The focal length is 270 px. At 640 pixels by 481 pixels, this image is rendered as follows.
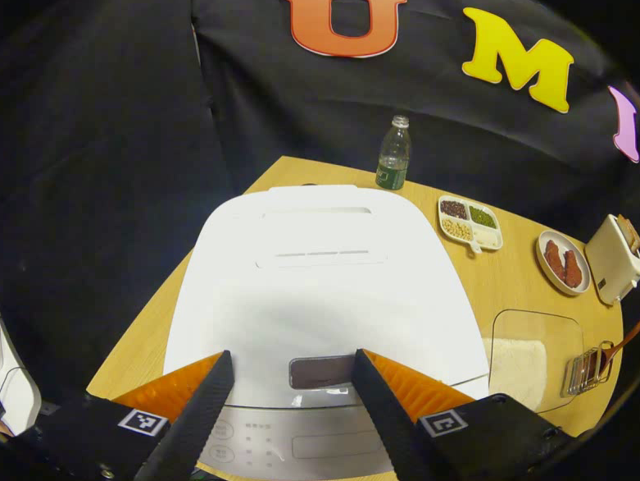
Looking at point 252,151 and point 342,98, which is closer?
point 342,98

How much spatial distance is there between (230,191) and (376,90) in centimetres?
59.3

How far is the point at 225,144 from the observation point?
725mm

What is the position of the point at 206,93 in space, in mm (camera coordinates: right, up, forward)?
(-313, 482, 583)

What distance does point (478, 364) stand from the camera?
0.144 m

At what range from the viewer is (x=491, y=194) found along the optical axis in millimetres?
627

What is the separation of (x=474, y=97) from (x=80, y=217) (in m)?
1.051

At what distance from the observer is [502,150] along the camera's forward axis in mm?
534

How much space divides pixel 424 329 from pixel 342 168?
509 mm

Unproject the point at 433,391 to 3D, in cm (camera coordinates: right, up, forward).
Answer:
(5.6, -8.0, 9.7)

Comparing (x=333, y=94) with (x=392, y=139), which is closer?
(x=392, y=139)

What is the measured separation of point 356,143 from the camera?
646mm

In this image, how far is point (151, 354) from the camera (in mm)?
270

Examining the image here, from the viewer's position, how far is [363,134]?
62.2cm

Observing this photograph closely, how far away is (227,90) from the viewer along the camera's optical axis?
23.40 inches

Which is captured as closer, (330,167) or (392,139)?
(392,139)

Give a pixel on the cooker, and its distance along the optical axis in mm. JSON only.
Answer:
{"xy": [317, 287], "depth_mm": 195}

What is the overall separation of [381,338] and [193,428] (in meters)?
0.133
